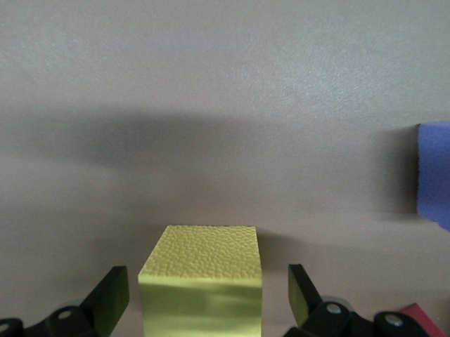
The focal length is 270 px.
Q: with the purple block at (433,196) as reference, is the yellow foam cube at (200,279) up or down in the image
A: down
Q: For the purple block at (433,196) to end up at the yellow foam cube at (200,279), does it shift right or left?
A: left
